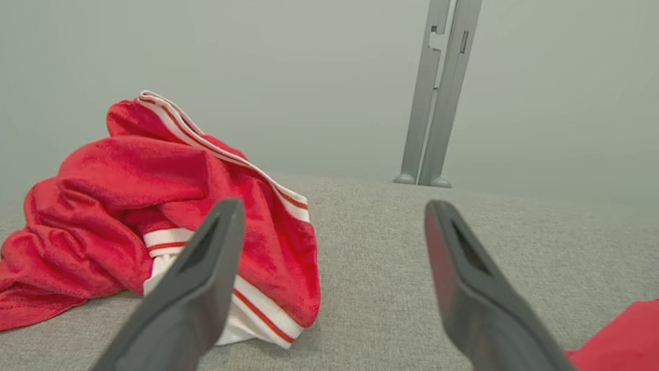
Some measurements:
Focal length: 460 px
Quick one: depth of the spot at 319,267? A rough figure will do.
approx. 352 millimetres
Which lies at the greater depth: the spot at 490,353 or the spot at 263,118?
the spot at 263,118
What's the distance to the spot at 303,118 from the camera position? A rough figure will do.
approx. 810 millimetres
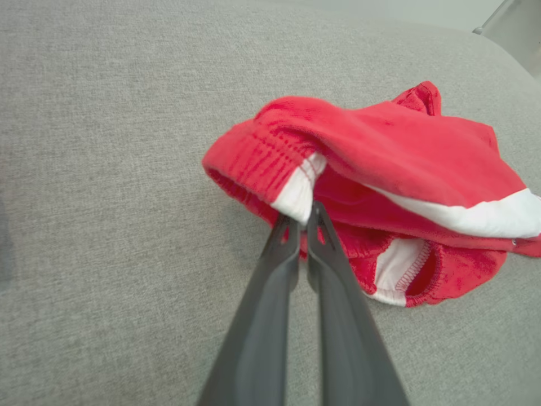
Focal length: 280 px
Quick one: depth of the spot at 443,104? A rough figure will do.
approx. 295 millimetres
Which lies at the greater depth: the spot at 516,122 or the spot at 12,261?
the spot at 516,122
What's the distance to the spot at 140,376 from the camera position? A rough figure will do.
approx. 133 millimetres
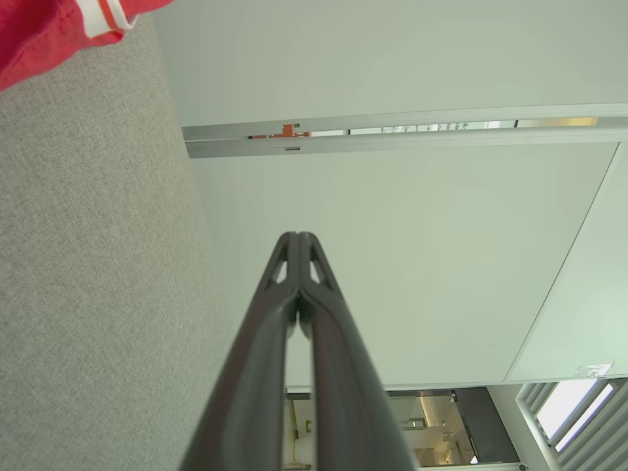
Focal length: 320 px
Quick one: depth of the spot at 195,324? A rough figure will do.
approx. 389 millimetres
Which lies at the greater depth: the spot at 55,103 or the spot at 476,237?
the spot at 476,237
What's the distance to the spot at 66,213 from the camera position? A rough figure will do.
approx. 185 millimetres
